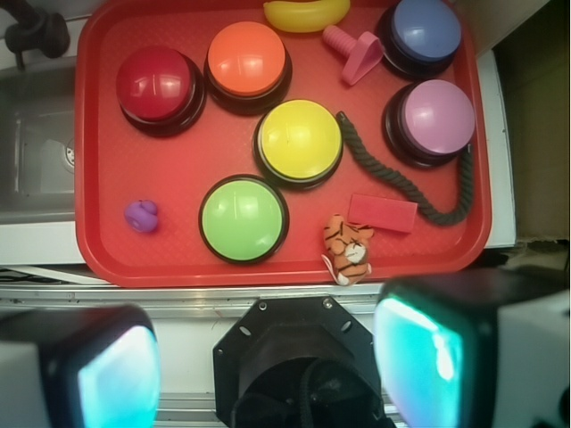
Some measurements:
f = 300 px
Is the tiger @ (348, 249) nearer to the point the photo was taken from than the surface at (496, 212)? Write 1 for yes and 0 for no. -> 1
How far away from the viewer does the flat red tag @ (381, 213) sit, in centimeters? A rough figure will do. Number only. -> 28
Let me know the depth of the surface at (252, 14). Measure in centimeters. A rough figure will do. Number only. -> 30
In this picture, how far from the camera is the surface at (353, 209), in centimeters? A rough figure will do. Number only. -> 29
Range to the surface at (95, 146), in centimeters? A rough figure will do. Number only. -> 29
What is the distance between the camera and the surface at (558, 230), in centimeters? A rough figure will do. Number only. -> 27
